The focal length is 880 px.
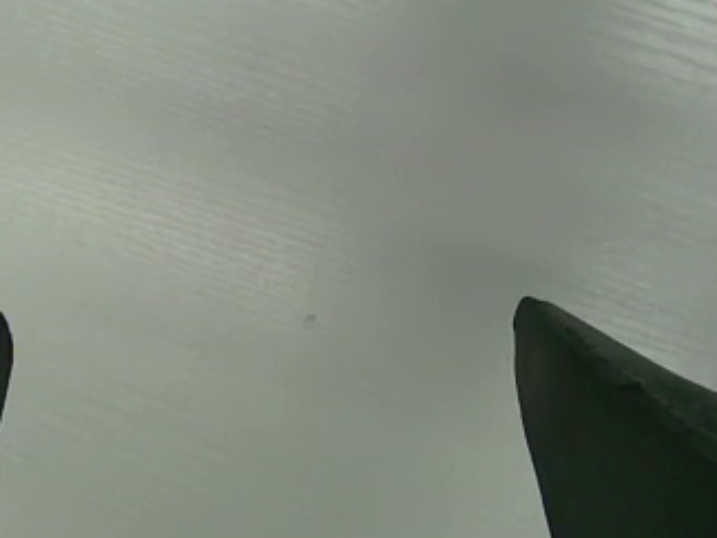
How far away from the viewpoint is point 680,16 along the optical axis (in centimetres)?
24.3

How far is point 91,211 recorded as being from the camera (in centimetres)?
30.3

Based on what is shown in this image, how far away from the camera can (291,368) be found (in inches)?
11.81

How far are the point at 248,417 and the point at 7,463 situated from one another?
109 mm

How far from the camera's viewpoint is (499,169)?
0.265 m

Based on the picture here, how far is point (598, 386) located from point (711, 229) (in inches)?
6.41

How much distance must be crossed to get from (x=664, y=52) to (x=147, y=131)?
6.42 inches

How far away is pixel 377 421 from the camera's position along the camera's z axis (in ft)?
0.977

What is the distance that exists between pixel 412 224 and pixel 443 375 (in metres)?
0.050

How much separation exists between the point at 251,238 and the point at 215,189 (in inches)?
0.79

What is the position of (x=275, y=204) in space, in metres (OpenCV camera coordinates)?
(-0.028, -0.021, 0.286)

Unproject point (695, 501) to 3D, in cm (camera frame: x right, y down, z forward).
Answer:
(3.2, 2.2, 8.7)

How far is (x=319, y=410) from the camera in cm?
30.2

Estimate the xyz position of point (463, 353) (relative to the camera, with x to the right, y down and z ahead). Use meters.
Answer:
(0.033, 0.026, 0.284)

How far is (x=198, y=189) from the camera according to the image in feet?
0.954

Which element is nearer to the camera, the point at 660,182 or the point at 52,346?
the point at 660,182

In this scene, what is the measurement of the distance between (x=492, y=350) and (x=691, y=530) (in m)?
0.193

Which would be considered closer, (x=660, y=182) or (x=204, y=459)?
(x=660, y=182)

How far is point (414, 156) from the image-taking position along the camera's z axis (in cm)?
27.0

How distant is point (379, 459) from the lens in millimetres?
301
